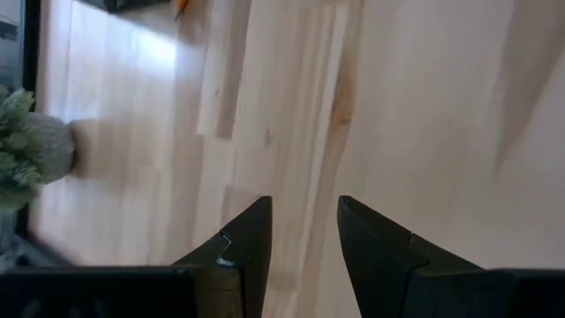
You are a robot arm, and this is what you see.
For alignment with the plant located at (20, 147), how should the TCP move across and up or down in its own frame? It's 30.0 cm to the left and 3.5 cm down.
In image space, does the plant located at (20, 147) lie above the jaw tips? Yes.
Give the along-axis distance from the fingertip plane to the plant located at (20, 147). It's 19.9 cm.
